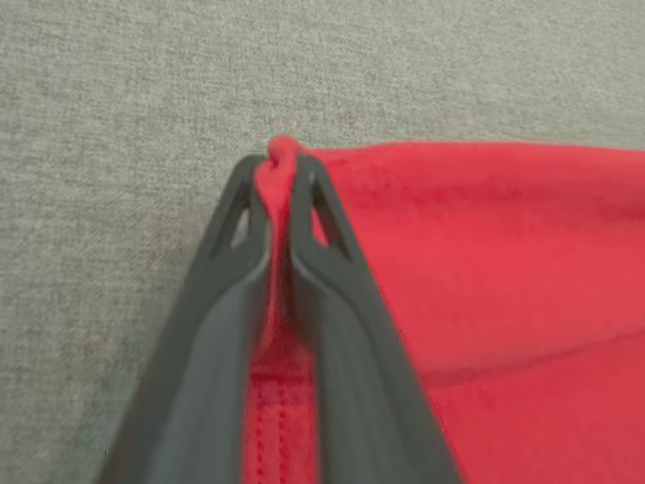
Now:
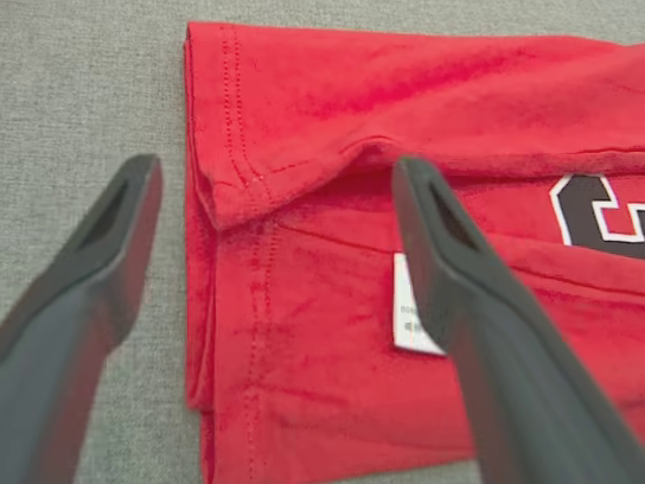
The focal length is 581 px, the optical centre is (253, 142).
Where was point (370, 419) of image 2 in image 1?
out of view
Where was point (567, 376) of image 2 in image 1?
on the gripper
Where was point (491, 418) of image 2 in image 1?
on the gripper
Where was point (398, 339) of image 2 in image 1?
out of view
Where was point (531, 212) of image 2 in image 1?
out of view
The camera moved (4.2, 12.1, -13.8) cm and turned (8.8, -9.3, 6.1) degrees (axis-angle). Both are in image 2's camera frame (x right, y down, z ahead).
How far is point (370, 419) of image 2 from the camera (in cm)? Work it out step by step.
Match in image 1: out of view, so can't triangulate
Depth by eye: about 16.8 cm
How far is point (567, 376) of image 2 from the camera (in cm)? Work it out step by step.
Match in image 1: it moves with the camera, so can't triangulate
Depth by eye: about 6.4 cm
